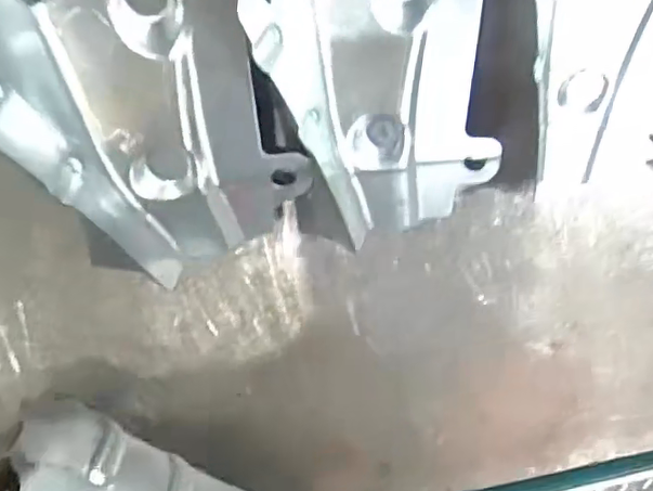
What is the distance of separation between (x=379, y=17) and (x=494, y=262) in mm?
222

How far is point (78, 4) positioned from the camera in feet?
1.07

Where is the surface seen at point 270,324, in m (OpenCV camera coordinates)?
(-0.042, 0.062, 0.480)

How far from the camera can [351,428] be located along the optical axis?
0.51 metres

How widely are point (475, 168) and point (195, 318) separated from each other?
24.6cm

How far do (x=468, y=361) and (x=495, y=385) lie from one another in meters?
0.03

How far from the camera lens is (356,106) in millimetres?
369

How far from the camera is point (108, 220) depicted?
0.36m

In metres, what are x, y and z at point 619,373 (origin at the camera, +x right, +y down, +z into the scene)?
(0.247, 0.108, 0.477)

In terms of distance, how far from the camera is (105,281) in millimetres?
491

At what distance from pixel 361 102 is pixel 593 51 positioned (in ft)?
0.50

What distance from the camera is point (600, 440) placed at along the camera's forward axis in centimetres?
48.2

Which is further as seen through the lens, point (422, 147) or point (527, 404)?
point (527, 404)

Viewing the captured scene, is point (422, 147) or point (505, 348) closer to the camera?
point (422, 147)

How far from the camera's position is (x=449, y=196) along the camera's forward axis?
0.41m

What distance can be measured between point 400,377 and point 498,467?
116mm

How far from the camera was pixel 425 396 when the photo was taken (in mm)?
504

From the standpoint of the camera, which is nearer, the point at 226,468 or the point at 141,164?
the point at 141,164

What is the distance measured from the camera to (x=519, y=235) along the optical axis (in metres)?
0.47

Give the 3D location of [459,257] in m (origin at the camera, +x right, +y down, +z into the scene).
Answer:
(0.109, 0.010, 0.482)

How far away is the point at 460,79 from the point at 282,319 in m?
0.23
